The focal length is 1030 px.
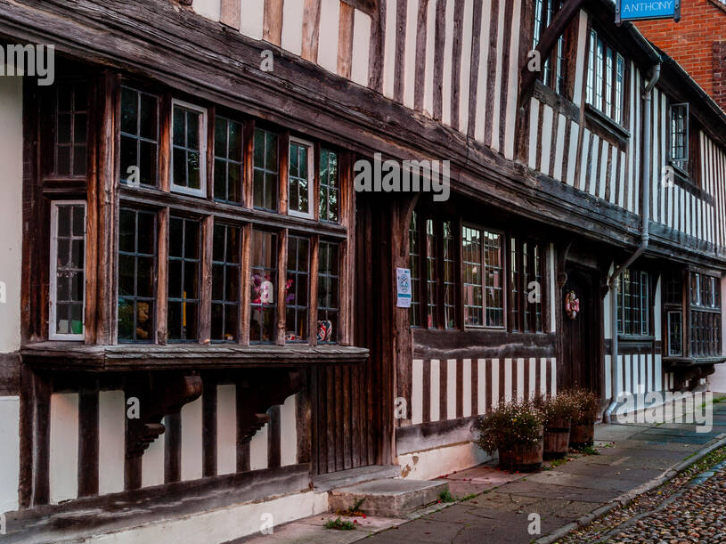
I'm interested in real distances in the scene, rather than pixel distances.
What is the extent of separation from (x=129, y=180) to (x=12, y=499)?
1629mm

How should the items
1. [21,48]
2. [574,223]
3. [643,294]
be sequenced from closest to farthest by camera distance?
[21,48] → [574,223] → [643,294]

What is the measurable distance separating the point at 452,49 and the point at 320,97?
251 cm

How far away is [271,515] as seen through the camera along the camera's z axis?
6857 millimetres

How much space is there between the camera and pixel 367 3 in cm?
757

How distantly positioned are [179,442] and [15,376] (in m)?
1.32

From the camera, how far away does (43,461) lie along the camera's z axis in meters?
5.09

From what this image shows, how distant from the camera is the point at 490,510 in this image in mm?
7842

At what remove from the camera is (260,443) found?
22.5 ft

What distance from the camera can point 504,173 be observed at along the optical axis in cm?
991

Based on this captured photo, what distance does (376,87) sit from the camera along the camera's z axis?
7.73 m

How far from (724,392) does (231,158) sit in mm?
16964

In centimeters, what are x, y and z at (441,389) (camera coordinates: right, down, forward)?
(72, 108, 951)

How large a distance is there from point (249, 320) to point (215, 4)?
187 centimetres

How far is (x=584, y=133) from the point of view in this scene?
1224 cm

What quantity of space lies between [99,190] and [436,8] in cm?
444

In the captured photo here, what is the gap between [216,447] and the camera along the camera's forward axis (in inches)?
251

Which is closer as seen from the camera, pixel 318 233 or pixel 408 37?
pixel 318 233

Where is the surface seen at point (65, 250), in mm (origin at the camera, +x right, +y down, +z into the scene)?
(-1473, -108, 5154)

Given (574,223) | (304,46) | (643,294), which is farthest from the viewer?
(643,294)

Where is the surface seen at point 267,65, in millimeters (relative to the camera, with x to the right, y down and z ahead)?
(-587, -1273, 6301)

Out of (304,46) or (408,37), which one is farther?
(408,37)

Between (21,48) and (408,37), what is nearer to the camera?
(21,48)
